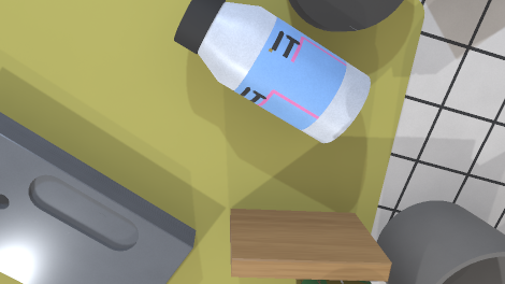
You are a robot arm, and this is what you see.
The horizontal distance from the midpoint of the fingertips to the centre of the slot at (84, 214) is 8.7 cm.
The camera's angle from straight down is 16 deg.
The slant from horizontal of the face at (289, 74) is 2 deg.
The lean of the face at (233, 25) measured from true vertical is 59 deg.
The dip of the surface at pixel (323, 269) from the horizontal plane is 0 deg.
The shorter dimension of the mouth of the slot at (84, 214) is 2.4 cm.
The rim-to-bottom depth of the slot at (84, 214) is 0.3 cm.
